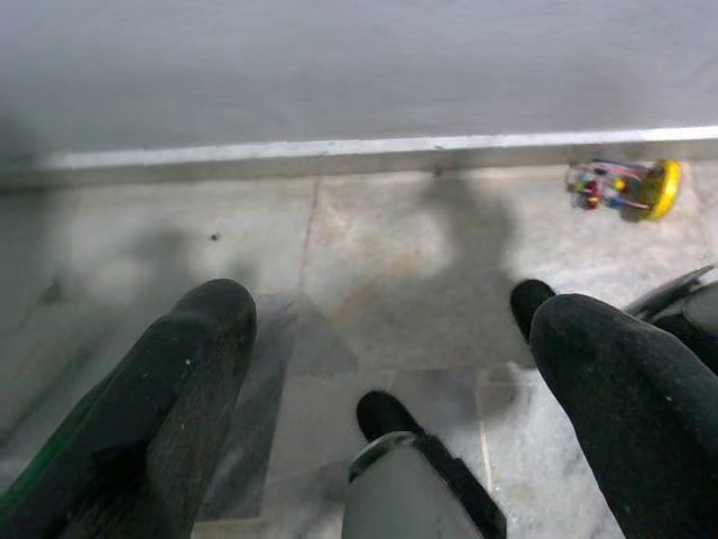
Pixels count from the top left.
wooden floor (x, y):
Not in the image.
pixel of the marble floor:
(370, 258)
